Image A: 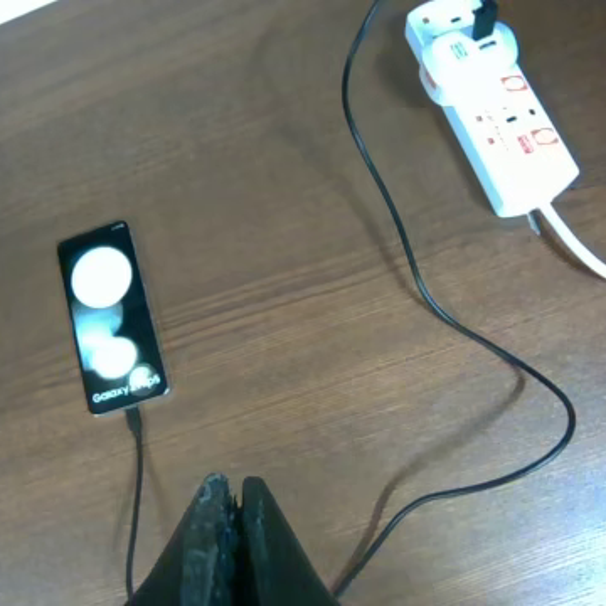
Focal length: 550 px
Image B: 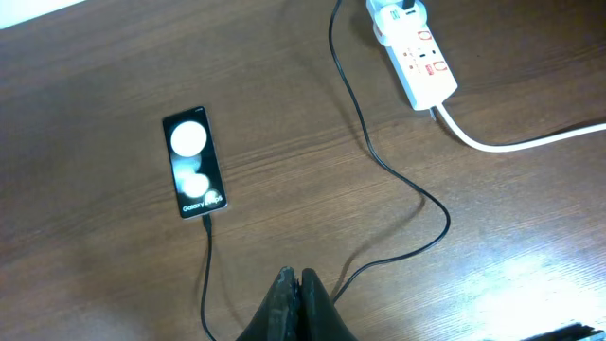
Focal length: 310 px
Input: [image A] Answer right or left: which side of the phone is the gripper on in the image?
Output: right
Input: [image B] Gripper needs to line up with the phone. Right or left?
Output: left
